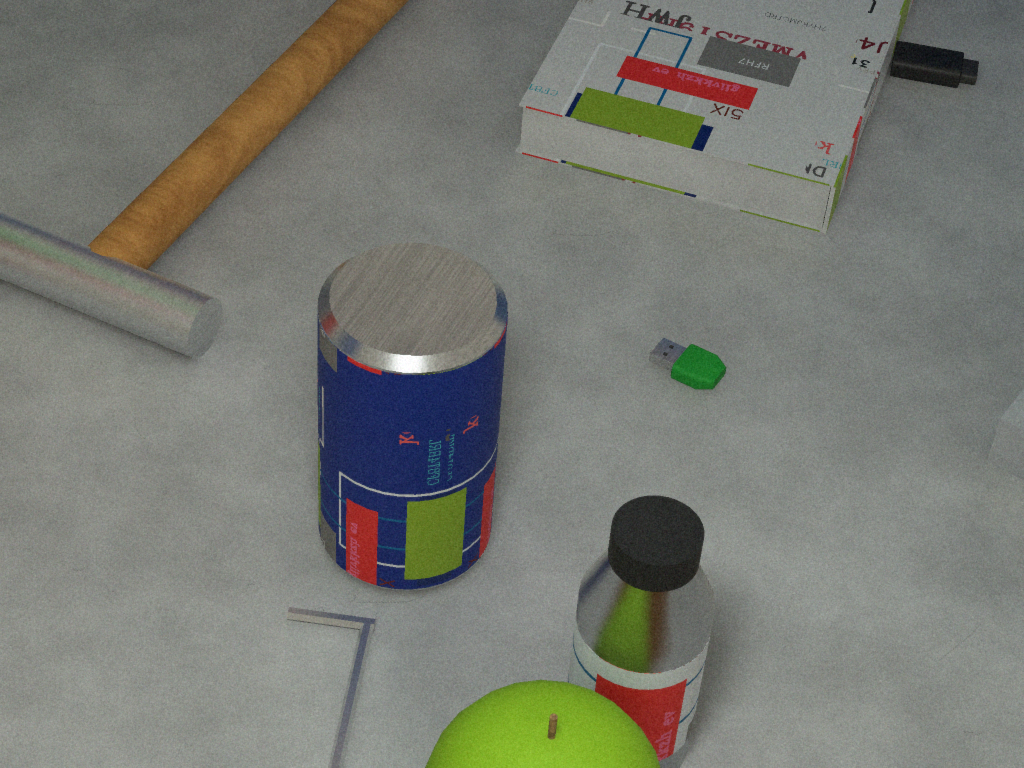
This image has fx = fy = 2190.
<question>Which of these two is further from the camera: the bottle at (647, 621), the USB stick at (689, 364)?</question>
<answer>USB stick</answer>
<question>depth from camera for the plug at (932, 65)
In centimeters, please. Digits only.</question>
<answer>106.0</answer>
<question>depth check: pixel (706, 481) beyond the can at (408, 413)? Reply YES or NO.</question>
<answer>YES</answer>
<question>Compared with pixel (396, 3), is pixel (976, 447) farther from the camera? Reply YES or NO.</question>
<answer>NO</answer>
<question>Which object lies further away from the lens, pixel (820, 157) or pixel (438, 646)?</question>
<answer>pixel (820, 157)</answer>
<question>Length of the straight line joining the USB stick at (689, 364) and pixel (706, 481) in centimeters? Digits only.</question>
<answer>5.9</answer>
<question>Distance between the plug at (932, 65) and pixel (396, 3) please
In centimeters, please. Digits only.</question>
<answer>26.2</answer>
